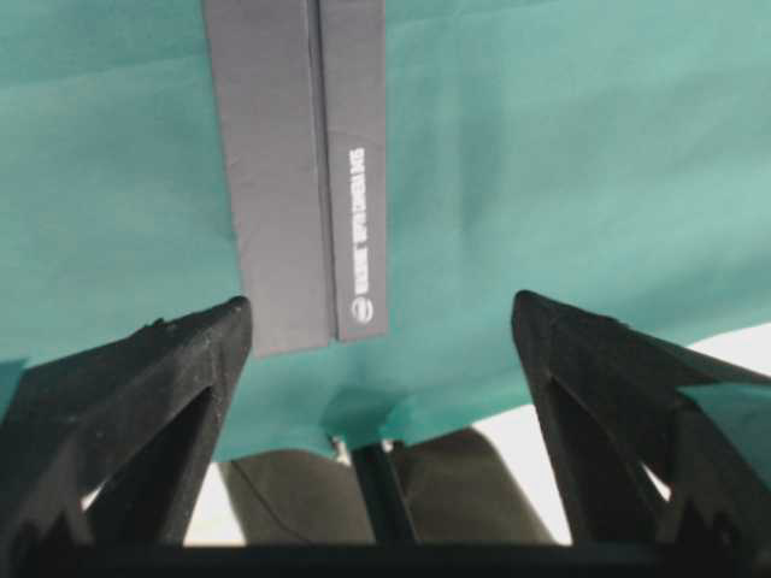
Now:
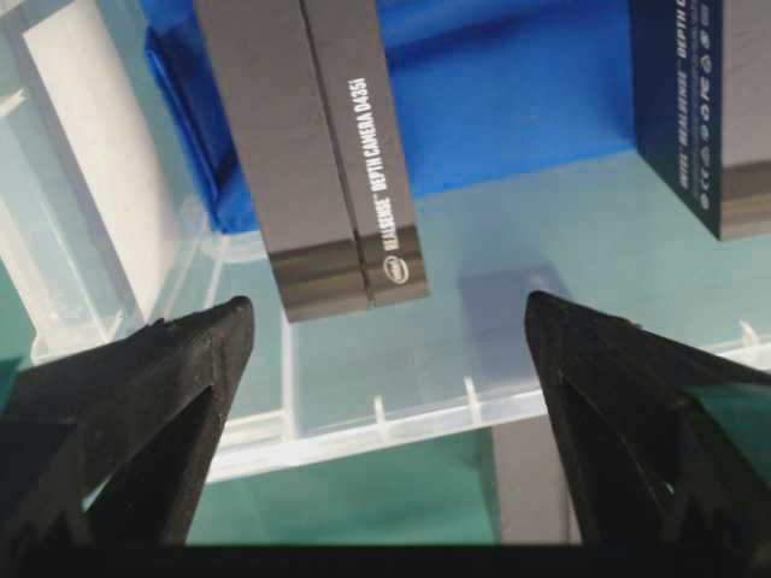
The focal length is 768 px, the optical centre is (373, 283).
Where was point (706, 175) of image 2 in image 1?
out of view
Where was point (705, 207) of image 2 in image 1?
out of view
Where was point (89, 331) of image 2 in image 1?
out of view
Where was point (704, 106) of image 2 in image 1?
out of view
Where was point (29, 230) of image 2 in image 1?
out of view
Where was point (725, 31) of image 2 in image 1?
out of view
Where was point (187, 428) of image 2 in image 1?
on the gripper
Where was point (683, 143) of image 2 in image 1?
out of view
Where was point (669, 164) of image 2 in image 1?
out of view
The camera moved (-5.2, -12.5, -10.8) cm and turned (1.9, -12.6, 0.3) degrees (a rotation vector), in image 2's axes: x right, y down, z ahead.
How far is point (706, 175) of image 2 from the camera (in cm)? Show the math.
In image 1: out of view, so can't triangulate
Estimated depth: about 27.3 cm
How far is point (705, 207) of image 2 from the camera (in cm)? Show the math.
In image 1: out of view, so can't triangulate
Estimated depth: about 28.0 cm
